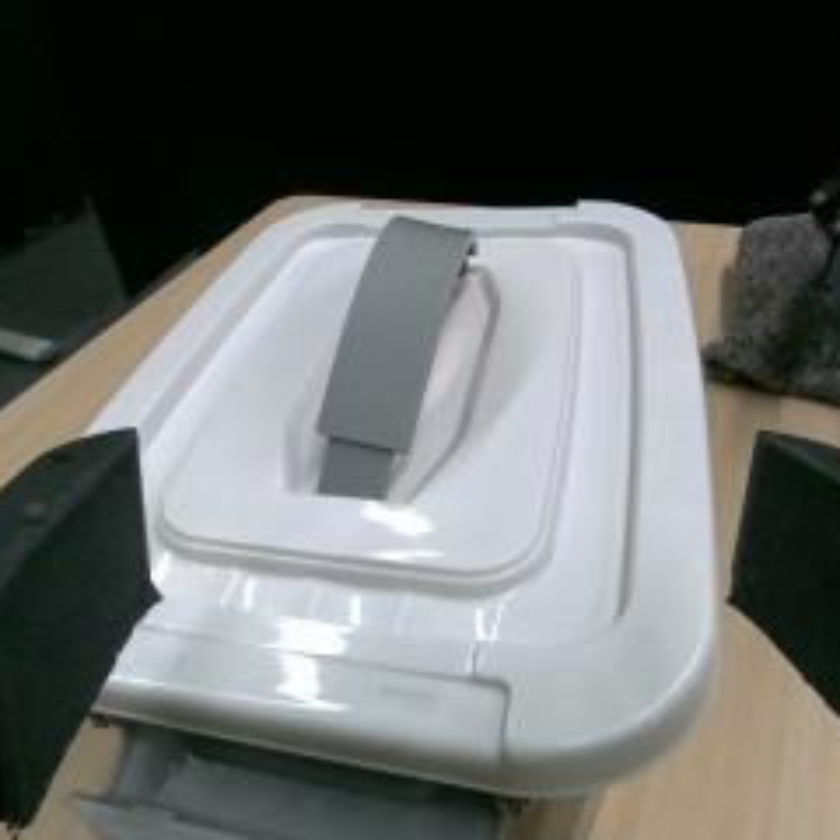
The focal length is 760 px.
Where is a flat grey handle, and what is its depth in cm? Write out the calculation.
Pixel: (393, 330)
Opposite edges: (341, 344), (428, 372)
Span in the image = √((428 - 341)² + (372 - 344)²) = 91 px
Physical span ≈ 2.3 cm
Depth = focal length · physical span / span in the image = 760 · 2.3 / 91 = 19.2 cm
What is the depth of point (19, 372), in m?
1.828
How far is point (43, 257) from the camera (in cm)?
237.5
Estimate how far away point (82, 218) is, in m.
2.590
